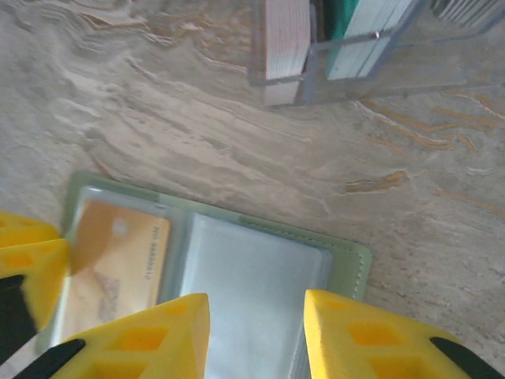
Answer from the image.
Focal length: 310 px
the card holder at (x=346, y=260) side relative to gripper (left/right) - Right.
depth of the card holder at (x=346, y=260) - 12.7 centimetres.
